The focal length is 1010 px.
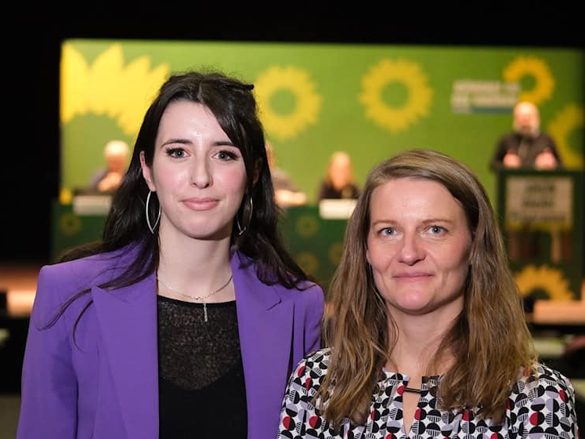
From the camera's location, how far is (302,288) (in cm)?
217

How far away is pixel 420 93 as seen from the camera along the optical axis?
37.8 feet

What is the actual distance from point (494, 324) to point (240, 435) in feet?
1.81

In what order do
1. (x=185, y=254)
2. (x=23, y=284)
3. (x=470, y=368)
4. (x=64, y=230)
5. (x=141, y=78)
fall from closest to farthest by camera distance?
(x=470, y=368), (x=185, y=254), (x=64, y=230), (x=23, y=284), (x=141, y=78)

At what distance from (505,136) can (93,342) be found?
25.1 ft

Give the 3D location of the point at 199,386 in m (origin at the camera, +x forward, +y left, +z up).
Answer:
(2.00, 0.18, -0.33)

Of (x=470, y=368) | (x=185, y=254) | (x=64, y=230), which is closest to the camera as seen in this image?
(x=470, y=368)

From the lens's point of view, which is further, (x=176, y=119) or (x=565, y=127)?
(x=565, y=127)

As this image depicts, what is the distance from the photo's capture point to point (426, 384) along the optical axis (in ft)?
5.78

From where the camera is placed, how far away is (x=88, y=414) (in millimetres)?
1961

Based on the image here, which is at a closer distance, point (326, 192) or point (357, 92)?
point (326, 192)

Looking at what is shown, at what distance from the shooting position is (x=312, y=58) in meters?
11.5

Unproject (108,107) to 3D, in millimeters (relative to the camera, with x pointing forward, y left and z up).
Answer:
(11431, 2063, 1252)

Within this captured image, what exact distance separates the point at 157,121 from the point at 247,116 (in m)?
0.18

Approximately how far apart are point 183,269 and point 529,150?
24.4ft

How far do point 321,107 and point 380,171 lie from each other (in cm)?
986

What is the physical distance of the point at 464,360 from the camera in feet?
5.76

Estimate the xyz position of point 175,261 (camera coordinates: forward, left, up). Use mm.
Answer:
(2079, 238, -86)

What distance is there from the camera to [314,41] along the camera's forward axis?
11374 mm

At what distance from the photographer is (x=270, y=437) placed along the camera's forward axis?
197 centimetres

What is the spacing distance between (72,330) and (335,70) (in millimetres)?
9799

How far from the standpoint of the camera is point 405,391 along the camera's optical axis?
5.80ft

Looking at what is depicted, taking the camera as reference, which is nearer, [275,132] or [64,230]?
[64,230]
